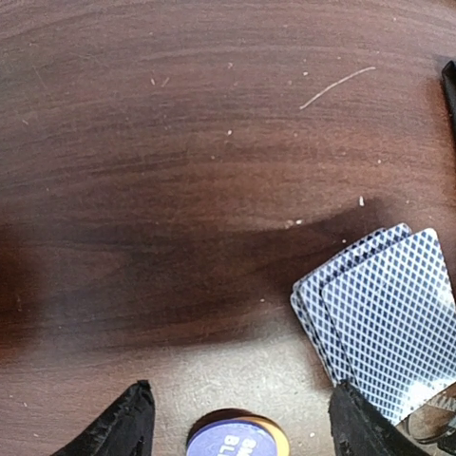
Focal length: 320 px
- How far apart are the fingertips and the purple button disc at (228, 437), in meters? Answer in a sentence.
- The purple button disc at (228, 437) lies roughly 0.061 m from the fingertips.
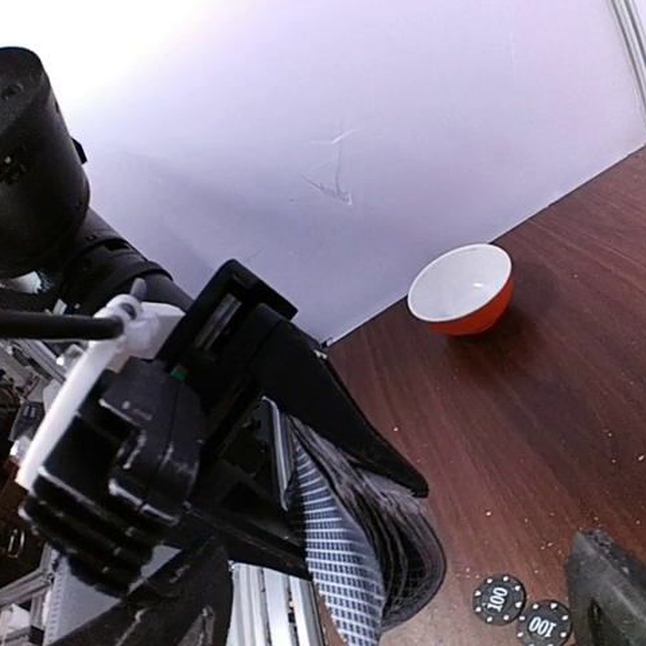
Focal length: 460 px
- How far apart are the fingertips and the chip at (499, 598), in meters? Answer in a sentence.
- The chip at (499, 598) lies roughly 0.244 m from the fingertips.
